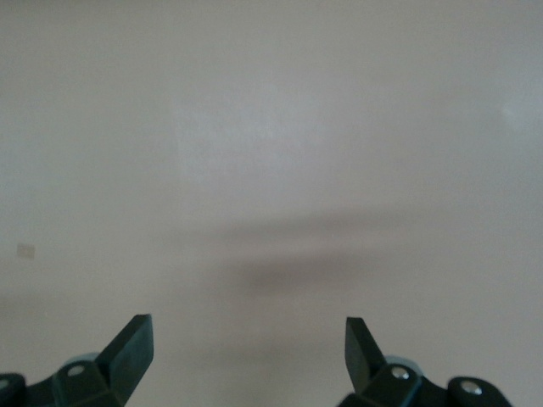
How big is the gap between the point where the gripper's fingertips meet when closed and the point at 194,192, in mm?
411

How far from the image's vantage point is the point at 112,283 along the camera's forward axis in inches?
22.19

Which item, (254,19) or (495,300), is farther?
(495,300)

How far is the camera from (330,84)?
0.533 m

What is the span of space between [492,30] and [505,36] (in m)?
0.022

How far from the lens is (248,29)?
0.524m

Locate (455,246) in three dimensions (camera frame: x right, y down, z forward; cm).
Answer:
(31.1, 7.1, 55.9)

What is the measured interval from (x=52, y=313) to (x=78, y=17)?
499 mm

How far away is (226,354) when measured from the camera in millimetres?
576

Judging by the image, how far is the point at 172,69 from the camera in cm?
53.0

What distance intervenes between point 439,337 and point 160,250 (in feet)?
1.667

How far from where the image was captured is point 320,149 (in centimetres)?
54.3

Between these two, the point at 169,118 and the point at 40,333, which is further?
the point at 40,333

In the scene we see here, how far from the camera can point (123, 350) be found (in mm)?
120

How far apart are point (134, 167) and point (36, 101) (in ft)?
0.627

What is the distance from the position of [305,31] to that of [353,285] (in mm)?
428

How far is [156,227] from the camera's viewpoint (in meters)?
0.554

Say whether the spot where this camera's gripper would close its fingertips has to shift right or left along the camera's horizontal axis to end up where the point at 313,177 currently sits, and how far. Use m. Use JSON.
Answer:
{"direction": "right", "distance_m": 0.077}

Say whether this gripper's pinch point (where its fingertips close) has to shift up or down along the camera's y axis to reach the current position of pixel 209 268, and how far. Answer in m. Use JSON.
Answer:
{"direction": "down", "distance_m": 0.049}

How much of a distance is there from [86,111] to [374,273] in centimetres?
55.4

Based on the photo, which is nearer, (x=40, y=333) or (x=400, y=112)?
(x=400, y=112)

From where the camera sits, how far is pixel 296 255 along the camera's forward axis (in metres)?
0.559

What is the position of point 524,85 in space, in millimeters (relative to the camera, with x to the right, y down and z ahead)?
(412, -196, 533)

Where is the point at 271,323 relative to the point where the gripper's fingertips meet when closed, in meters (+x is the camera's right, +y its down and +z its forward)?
(0.008, 0.147, 0.407)

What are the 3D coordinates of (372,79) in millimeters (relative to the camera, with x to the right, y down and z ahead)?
(162, -205, 532)
